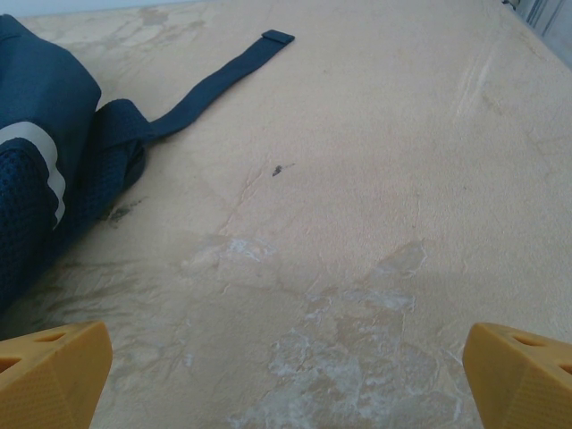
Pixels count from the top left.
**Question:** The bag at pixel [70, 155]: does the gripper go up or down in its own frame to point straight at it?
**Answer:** up

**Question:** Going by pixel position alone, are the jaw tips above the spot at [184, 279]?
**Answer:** no

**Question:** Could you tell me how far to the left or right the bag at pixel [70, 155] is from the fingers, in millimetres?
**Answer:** 102 mm left

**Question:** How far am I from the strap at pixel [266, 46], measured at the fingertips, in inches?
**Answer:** 10.7 in

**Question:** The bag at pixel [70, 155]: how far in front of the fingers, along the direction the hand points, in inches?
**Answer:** 3.4 in

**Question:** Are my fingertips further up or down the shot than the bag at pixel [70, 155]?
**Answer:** down

